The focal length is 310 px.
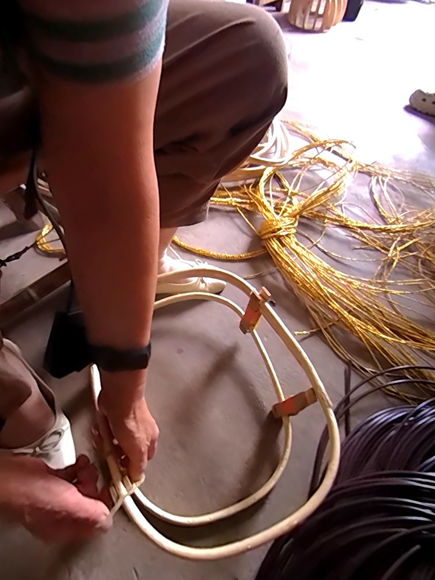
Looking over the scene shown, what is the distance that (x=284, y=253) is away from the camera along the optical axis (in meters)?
0.691

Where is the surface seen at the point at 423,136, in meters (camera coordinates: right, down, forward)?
(0.758, -0.564, 1.146)

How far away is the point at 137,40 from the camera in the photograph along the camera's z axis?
165 mm

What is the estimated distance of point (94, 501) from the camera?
335mm

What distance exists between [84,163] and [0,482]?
0.296 meters

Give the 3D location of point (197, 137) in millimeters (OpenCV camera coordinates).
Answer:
(-25, -193, 394)

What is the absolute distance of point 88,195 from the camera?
0.793ft

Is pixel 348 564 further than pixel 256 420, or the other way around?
pixel 256 420

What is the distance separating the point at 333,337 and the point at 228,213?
41.0cm

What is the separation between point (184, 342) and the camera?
59.5 centimetres

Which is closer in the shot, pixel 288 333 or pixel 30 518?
pixel 30 518

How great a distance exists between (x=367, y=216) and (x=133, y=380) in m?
0.795

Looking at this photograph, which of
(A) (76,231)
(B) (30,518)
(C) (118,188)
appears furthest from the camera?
(B) (30,518)

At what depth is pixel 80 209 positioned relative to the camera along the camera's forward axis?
0.823ft

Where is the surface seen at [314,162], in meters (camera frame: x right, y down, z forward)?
(0.299, -0.391, 0.955)

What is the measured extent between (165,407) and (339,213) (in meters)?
0.658

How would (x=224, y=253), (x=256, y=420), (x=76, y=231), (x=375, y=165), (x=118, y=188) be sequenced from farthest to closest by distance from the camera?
1. (x=375, y=165)
2. (x=224, y=253)
3. (x=256, y=420)
4. (x=76, y=231)
5. (x=118, y=188)

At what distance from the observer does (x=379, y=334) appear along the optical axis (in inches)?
24.24

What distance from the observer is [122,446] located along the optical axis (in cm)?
35.6

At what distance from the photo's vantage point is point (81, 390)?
52.4 cm

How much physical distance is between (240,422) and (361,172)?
0.865 metres

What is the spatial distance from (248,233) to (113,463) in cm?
57.5

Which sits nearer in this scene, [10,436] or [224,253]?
[10,436]
